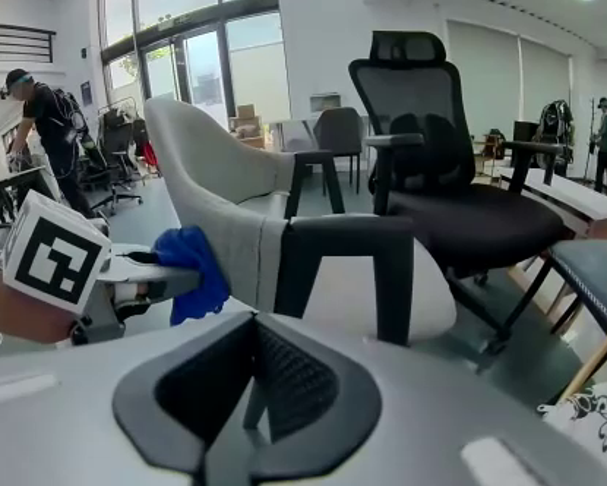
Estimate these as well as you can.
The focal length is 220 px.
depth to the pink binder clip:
pink binder clip not visible
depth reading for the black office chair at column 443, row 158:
0.805m
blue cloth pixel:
column 202, row 296
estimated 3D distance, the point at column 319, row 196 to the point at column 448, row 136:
1.372m
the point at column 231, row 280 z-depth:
0.236m
